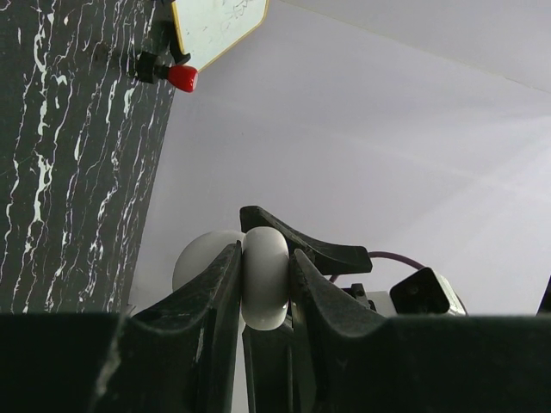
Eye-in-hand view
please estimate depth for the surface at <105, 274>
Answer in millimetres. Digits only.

534

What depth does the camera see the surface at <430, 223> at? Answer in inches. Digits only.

30.4

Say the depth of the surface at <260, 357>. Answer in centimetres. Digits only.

18.4

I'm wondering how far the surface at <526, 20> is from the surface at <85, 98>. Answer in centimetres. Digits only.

76.1

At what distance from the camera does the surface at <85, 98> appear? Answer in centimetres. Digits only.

34.1

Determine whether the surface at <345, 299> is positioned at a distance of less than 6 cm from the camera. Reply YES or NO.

NO.

